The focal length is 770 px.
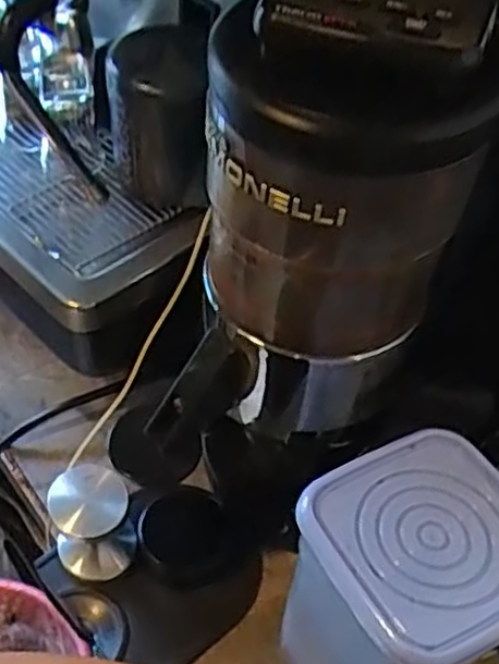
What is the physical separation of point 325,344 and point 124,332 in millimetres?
157

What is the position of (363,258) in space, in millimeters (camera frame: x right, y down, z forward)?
(53, -34, 368)

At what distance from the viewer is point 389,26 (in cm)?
29.2

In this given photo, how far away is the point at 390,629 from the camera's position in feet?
1.119

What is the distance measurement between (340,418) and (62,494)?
19.0 cm

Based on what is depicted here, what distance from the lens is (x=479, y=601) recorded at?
1.144 feet

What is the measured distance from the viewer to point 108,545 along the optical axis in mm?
530

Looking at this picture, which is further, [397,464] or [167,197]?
[167,197]

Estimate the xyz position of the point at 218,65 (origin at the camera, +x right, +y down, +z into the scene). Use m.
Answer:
(-0.013, -0.111, 0.331)

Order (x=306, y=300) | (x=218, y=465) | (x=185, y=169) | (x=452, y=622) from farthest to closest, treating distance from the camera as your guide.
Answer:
1. (x=218, y=465)
2. (x=185, y=169)
3. (x=306, y=300)
4. (x=452, y=622)

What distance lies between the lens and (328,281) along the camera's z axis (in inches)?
14.62

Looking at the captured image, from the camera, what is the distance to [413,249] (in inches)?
14.36

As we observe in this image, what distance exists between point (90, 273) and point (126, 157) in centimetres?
8.2

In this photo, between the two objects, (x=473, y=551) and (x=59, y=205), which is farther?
(x=59, y=205)

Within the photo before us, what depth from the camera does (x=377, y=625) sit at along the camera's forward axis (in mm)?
343

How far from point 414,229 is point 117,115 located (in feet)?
0.794

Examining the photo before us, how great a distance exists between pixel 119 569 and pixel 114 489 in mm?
90

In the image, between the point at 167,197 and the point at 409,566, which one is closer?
the point at 409,566

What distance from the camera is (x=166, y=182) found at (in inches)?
20.56

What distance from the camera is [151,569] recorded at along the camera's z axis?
52.2 cm

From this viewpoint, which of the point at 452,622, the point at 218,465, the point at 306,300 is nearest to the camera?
the point at 452,622

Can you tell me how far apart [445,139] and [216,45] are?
101 millimetres

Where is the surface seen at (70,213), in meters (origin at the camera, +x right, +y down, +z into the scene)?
(-0.125, -0.082, 0.536)
